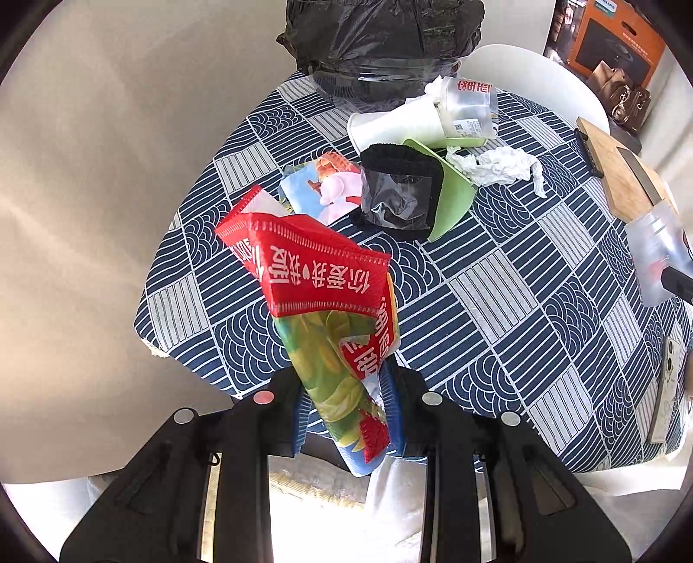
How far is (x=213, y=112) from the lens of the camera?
1.561ft

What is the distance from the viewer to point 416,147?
0.234 m

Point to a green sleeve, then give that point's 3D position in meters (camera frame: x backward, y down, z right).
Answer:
(450, 191), at (-0.229, -0.086, 0.099)

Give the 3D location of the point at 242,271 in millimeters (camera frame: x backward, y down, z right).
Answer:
(-261, -10, -107)

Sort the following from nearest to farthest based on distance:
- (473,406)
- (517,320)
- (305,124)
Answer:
(473,406), (517,320), (305,124)

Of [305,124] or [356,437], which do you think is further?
[305,124]

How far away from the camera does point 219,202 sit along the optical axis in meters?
0.298

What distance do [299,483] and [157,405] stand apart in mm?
409

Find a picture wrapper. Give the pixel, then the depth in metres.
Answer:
(325,186), 0.251 metres

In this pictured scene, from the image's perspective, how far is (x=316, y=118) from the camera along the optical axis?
337 mm

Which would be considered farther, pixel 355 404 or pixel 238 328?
pixel 238 328

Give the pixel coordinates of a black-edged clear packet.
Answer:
[398,191]

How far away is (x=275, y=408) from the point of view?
76mm

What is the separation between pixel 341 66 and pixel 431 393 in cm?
33.6

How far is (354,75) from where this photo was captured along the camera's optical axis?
25.2 cm

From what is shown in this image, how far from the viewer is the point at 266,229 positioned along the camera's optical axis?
0.071m

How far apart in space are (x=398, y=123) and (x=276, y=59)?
27.12 inches

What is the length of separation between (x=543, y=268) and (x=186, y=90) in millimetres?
681

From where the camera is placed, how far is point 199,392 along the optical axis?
688 mm

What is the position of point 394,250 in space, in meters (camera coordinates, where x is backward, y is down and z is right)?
(-0.252, -0.030, 0.046)
